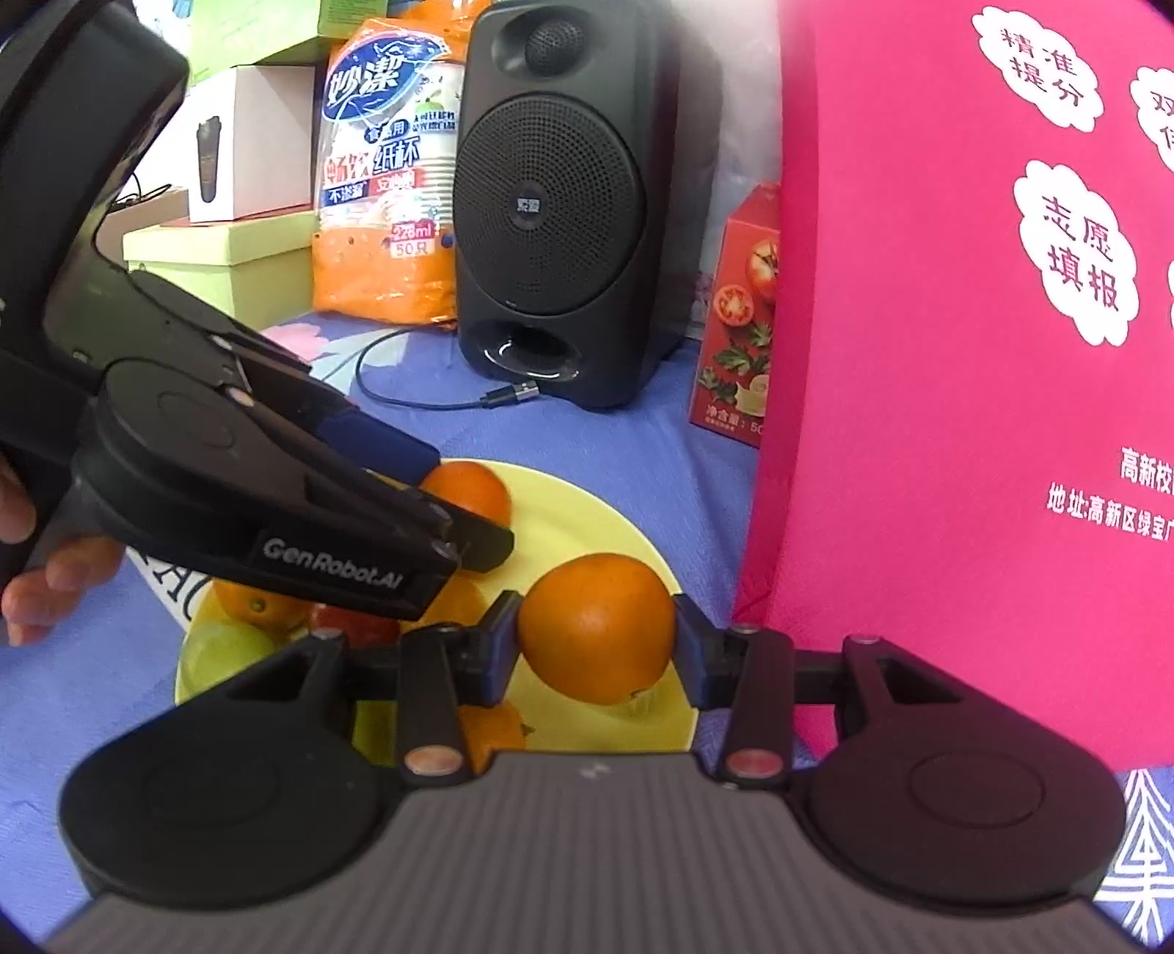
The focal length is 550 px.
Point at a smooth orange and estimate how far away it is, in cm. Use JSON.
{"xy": [596, 624], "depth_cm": 11.3}
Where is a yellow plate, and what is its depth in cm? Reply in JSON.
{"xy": [560, 525], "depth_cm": 21.8}
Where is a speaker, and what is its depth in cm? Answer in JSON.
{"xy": [588, 104], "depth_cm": 21.5}
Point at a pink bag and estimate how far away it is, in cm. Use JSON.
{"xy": [963, 494], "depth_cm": 12.6}
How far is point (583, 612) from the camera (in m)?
0.114
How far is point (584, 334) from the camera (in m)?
0.275
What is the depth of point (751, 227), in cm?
22.4
